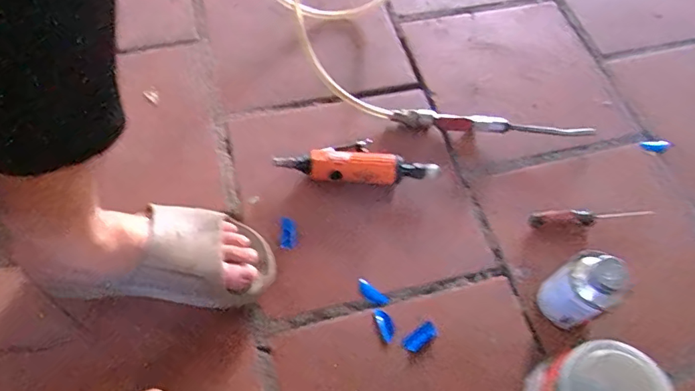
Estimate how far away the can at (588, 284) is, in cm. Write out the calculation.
Edges: (542, 314), (624, 261)
Physical span: about 10.9 cm
Span in the image = sqrt((624 - 542)^2 + (314 - 261)^2) = 98 px
Focal length: about 480 px
Depth = focal length * physical span / span in the image = 480 * 10.9 / 98 = 53.4 cm
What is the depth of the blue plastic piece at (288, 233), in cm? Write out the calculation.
Edges: (288, 217), (288, 249)
Physical span: about 4.2 cm
Span in the image = 249 - 217 = 32 px
Depth = focal length * physical span / span in the image = 480 * 4.2 / 32 = 63.0 cm
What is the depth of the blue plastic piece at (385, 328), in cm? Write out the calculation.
Edges: (377, 308), (389, 342)
Physical span: about 4.2 cm
Span in the image = sqrt((389 - 377)^2 + (342 - 308)^2) = 36 px
Depth = focal length * physical span / span in the image = 480 * 4.2 / 36 = 56.0 cm
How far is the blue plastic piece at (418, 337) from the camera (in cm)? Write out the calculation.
Edges: (405, 349), (435, 325)
Physical span: about 4.5 cm
Span in the image = sqrt((435 - 405)^2 + (349 - 325)^2) = 38 px
Depth = focal length * physical span / span in the image = 480 * 4.5 / 38 = 56.8 cm
